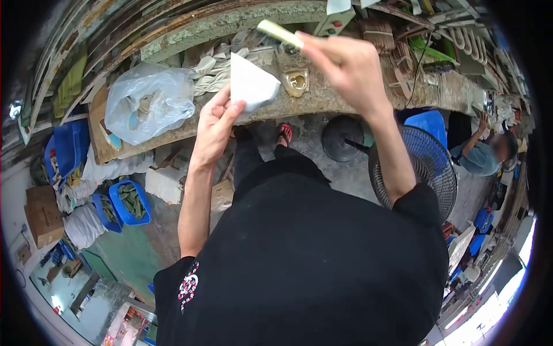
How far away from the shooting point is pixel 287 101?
26.57 inches

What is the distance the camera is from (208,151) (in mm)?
262

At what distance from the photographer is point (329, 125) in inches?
53.37

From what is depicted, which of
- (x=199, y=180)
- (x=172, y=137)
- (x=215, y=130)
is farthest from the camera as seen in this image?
(x=172, y=137)

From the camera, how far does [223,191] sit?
3.558 ft

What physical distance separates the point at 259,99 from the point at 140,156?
1.481 metres

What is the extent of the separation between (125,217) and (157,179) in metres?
1.173

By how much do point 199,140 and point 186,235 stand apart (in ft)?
0.732

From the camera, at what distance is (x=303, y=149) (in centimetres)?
145.0

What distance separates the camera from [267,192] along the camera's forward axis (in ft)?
1.074

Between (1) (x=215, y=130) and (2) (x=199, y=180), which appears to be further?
(2) (x=199, y=180)

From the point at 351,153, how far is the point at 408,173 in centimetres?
129.1

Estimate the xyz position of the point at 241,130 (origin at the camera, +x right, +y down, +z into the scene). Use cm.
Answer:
(-22.0, -33.7, 132.4)

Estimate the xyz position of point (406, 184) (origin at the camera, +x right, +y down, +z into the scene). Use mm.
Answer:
(271, 19, 275)

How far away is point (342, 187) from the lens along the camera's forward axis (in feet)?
5.177

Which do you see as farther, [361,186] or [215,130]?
[361,186]

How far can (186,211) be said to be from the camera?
331 millimetres

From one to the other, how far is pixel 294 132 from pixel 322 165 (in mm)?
373

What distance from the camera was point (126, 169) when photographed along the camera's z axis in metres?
1.130

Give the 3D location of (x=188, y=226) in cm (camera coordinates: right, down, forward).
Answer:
(-17.6, 11.2, 34.4)

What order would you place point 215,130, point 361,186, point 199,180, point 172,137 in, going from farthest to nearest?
point 361,186
point 172,137
point 199,180
point 215,130

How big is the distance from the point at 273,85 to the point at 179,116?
509 mm
